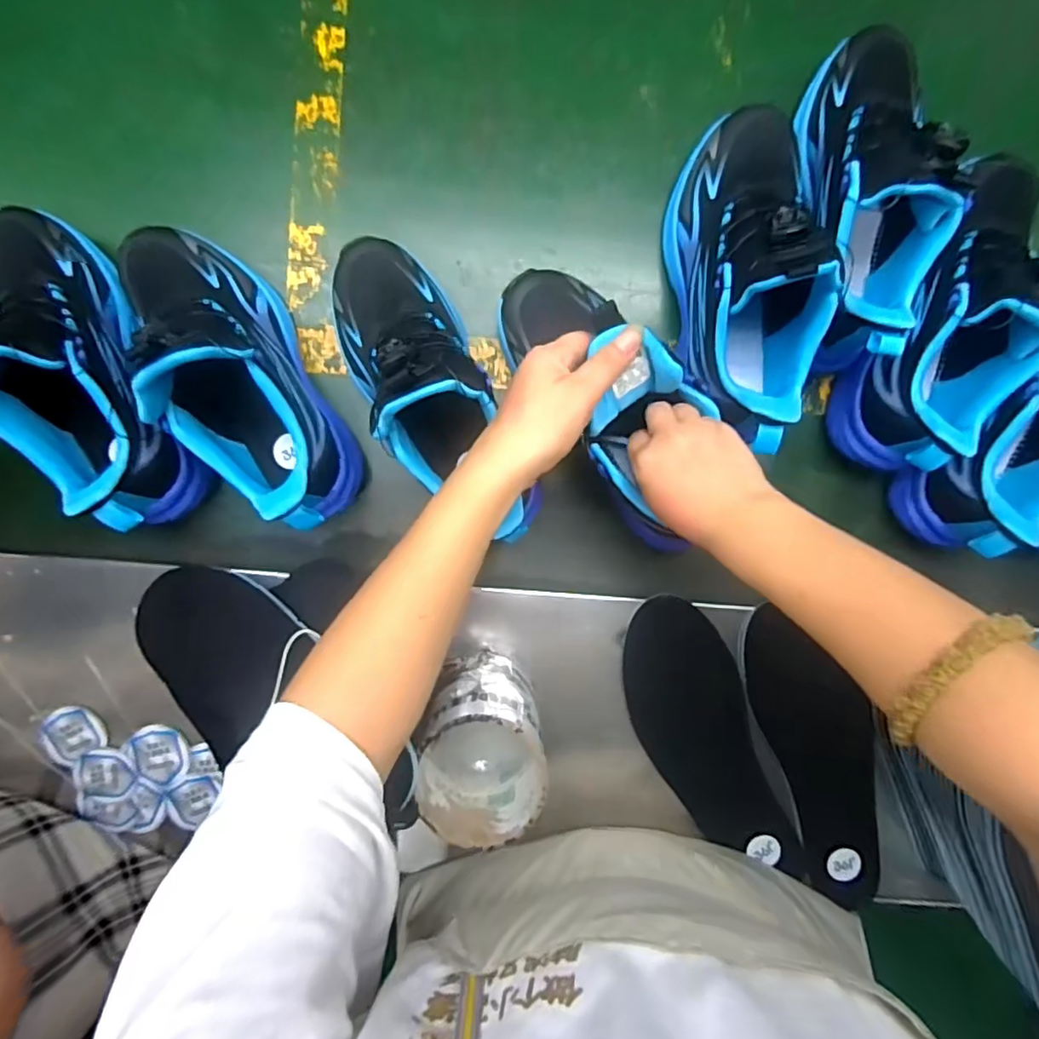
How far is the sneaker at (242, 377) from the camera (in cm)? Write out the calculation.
Edge pixels: (146, 226), (308, 529)
Real span across the view ≈ 22.9 cm
Span in the image = √((308 - 146)² + (529 - 226)²) = 344 px
Focal length ≈ 590 px
Distance from the camera = focal length · real span / span in the image = 590 · 22.9 / 344 = 39.3 cm
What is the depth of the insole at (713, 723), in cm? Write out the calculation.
Edge pixels: (662, 596), (759, 861)
Real span across the view ≈ 22.4 cm
Span in the image = √((759 - 662)² + (861 - 596)²) = 282 px
Distance from the camera = focal length · real span / span in the image = 590 · 22.4 / 282 = 46.9 cm
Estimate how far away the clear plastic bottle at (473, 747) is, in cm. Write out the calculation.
Edge pixels: (481, 647), (481, 849)
Real span across the view ≈ 13.7 cm
Span in the image = 849 - 647 = 202 px
Distance from the camera = focal length · real span / span in the image = 590 · 13.7 / 202 = 40.0 cm
